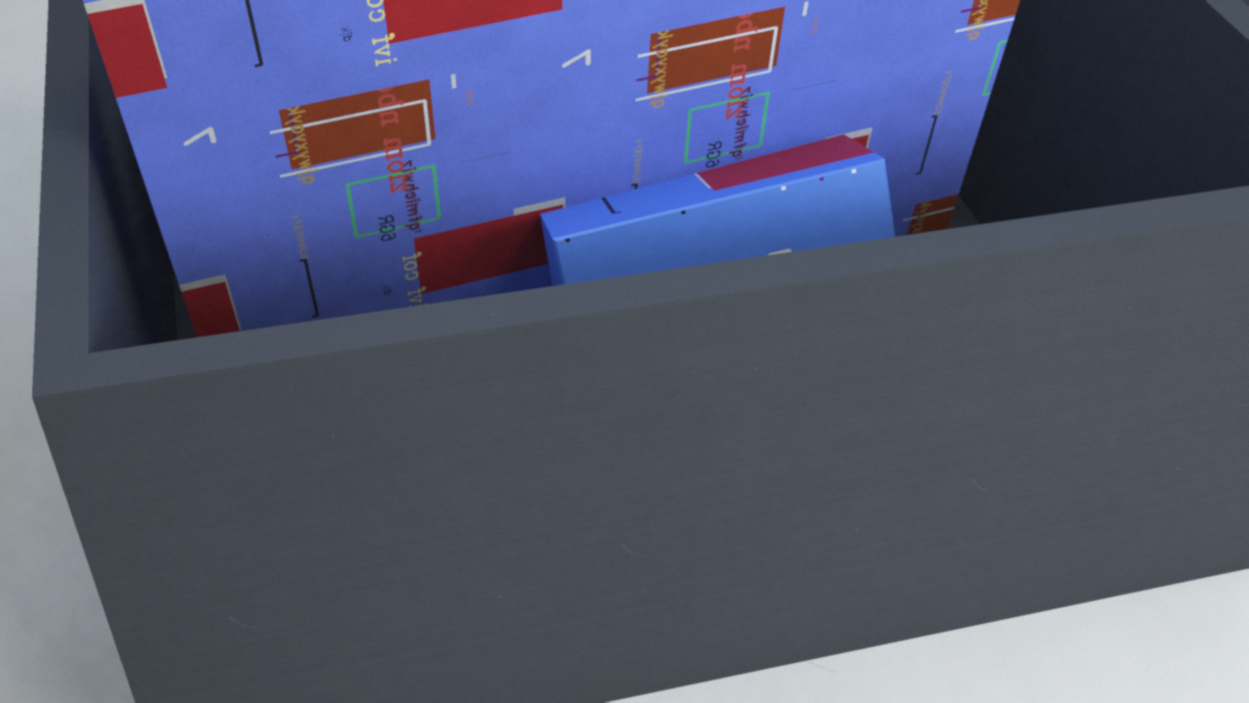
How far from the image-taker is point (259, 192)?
1.362 ft

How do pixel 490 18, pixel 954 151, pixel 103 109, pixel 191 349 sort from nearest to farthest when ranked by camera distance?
1. pixel 191 349
2. pixel 490 18
3. pixel 103 109
4. pixel 954 151

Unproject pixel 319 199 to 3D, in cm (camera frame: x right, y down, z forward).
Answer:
(-8.9, -4.4, 42.5)

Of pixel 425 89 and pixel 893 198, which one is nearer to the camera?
pixel 425 89

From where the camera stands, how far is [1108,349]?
420 mm

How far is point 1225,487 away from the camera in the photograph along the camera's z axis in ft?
1.592

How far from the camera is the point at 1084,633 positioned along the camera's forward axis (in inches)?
19.75

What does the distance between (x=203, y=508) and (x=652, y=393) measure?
0.387ft

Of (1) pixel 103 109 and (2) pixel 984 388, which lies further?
(1) pixel 103 109

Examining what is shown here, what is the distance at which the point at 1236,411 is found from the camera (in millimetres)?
458

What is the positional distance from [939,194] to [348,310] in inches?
8.45

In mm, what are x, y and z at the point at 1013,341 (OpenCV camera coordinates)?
(109, -3, 407)

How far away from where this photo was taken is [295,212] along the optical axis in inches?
16.78

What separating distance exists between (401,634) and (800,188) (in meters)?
0.178

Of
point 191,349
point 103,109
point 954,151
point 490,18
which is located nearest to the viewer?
point 191,349

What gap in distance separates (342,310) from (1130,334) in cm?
24.1

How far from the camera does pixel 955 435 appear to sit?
1.405ft

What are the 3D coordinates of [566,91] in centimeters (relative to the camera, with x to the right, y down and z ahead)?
(-1.7, -7.6, 42.4)

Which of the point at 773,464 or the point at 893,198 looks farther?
the point at 893,198

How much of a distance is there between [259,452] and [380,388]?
1.37 inches

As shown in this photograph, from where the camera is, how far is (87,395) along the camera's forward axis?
33.4 cm

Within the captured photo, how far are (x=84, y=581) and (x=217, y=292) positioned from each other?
0.131 meters

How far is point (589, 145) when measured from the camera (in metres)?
0.445
